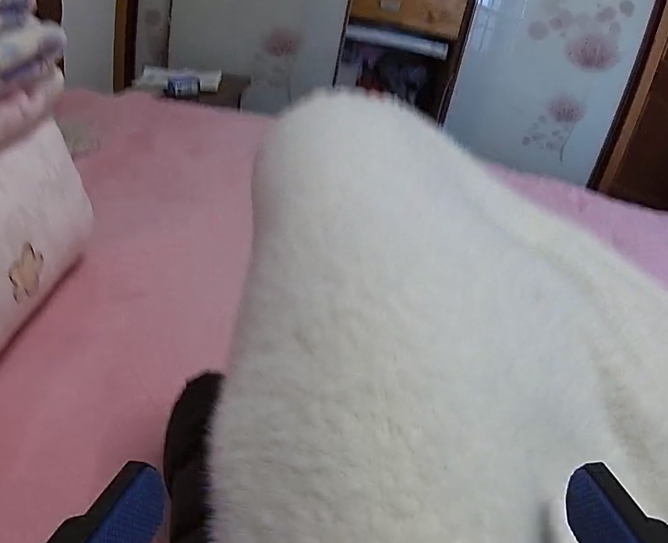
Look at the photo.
**Where in the image can you see a bed?**
<159, 269>

